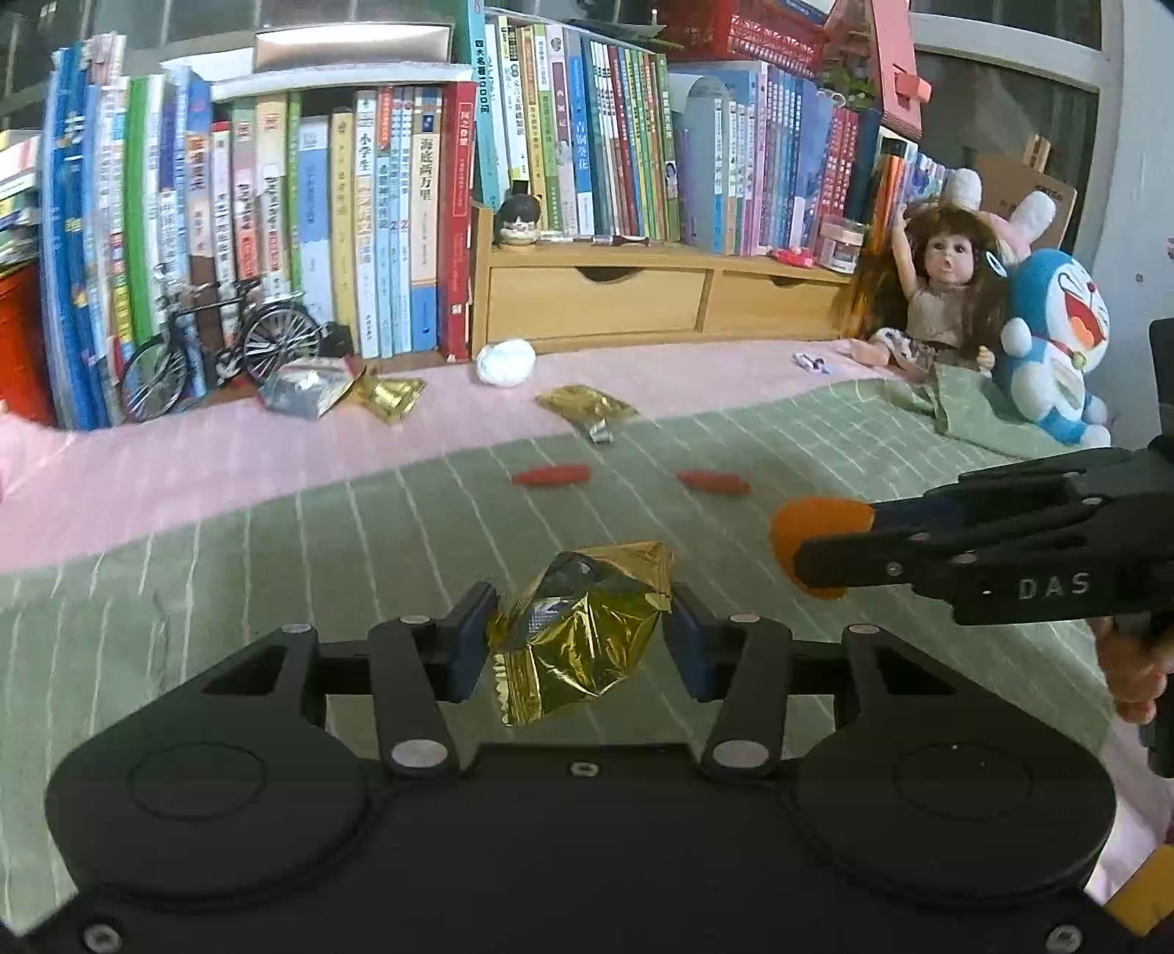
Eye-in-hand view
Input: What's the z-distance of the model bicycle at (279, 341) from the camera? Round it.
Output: 15 inches
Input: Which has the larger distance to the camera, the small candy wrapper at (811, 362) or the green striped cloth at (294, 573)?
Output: The small candy wrapper
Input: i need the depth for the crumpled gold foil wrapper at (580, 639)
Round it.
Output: 5 inches
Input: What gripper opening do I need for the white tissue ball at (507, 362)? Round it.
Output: 2 inches
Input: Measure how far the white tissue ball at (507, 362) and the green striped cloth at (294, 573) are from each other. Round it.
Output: 9 inches
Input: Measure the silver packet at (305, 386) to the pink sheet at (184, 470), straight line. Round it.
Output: 4 inches
